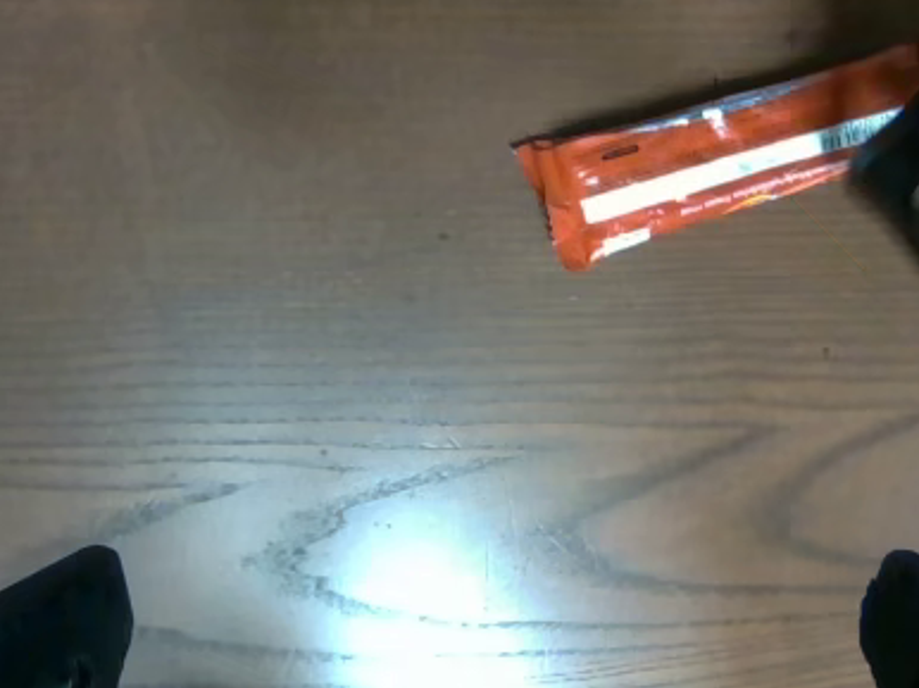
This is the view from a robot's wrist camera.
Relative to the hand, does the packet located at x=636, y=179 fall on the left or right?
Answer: right
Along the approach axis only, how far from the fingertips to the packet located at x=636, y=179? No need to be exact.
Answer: around 23 cm
